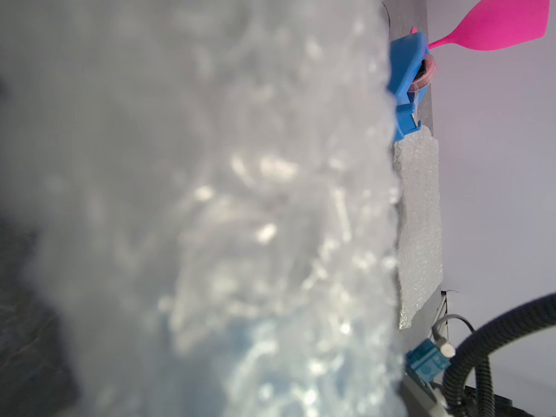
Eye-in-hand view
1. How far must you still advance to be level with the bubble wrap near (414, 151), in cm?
Approximately 36.6 centimeters
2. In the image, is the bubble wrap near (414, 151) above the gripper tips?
Yes
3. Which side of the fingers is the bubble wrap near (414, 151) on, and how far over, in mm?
Right by 218 millimeters
